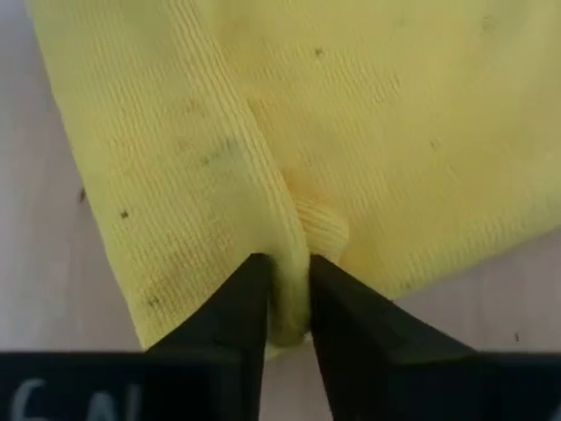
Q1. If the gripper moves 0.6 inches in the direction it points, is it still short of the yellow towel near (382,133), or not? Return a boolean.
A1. true

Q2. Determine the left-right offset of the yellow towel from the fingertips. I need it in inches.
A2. 1.2 to the right

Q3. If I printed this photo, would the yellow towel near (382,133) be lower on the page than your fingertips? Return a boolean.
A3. false

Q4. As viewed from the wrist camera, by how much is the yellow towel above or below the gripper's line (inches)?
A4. 1.4 up

